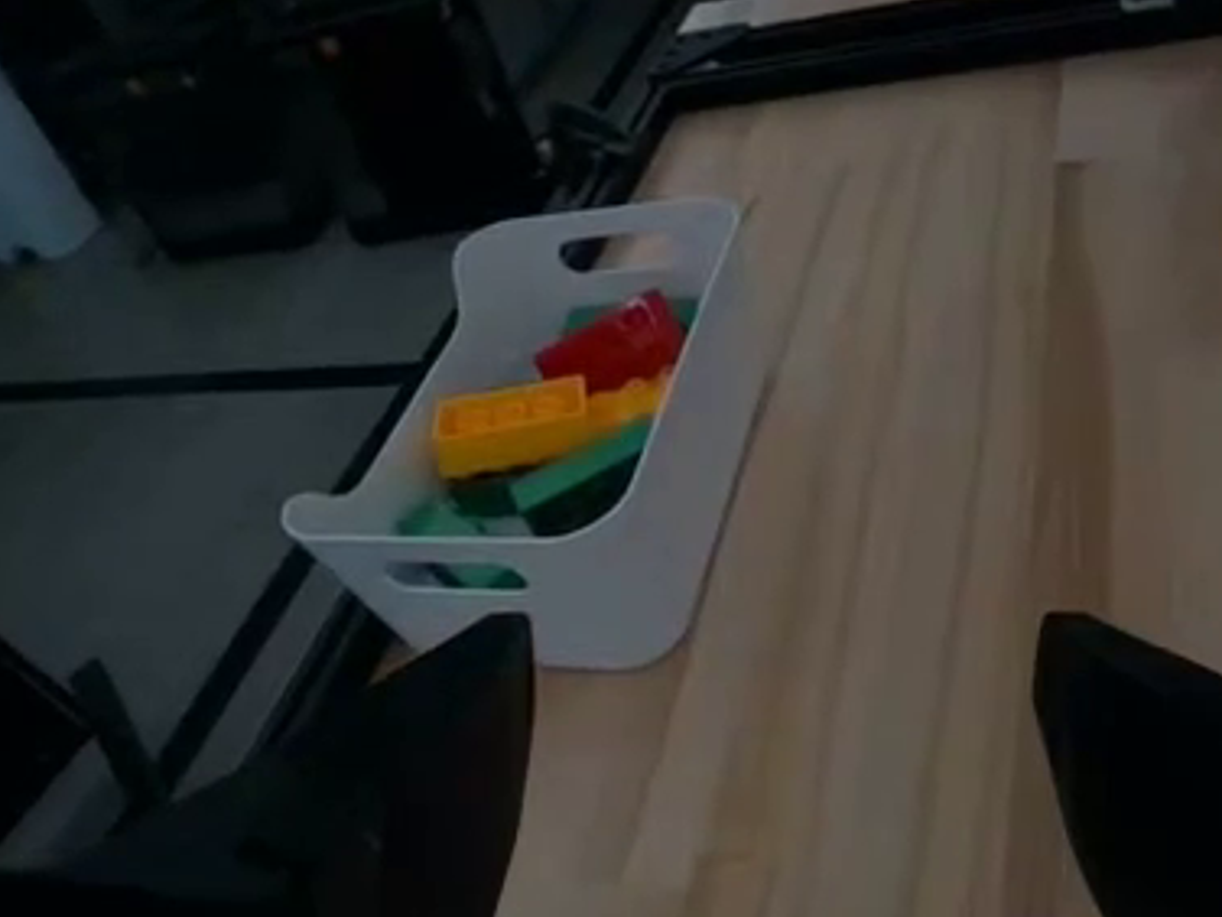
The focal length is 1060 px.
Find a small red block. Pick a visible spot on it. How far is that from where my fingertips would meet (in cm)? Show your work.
Where the fingertips would meet: pixel (803, 671), depth ≈ 11.0 cm
Small red block: pixel (622, 346), depth ≈ 46.3 cm
Ahead = object depth − fingertip depth = 46.3 − 11.0 = 35.3 cm
Right of the fingertips ≈ -4.7 cm
Down from the fingertips ≈ -8.1 cm
Total distance = √(ahead² + right² + down²) = √(35.3² + (-4.7)² + (-8.1)²) = 36.5 cm
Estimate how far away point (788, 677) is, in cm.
36.7
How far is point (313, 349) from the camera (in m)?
2.432
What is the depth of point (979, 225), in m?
0.526
